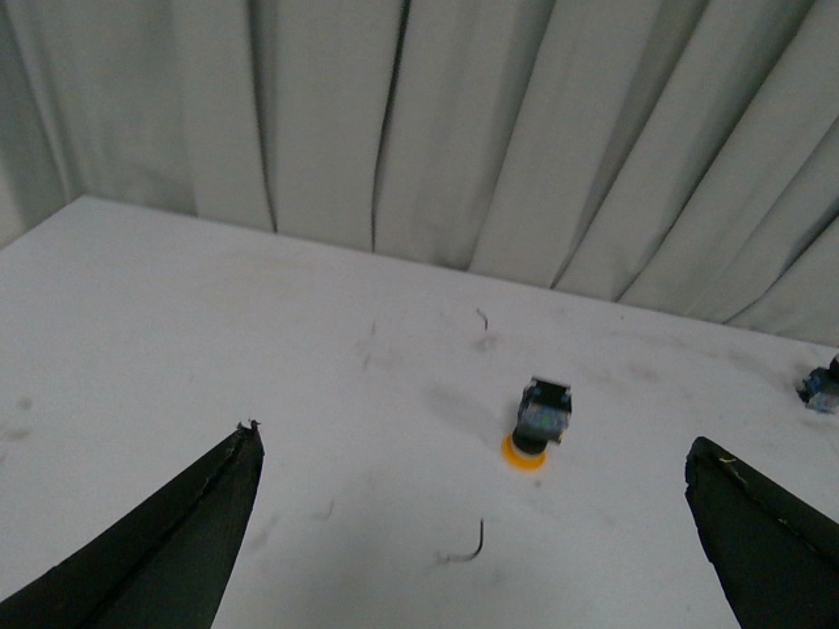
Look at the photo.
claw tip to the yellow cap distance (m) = 0.359
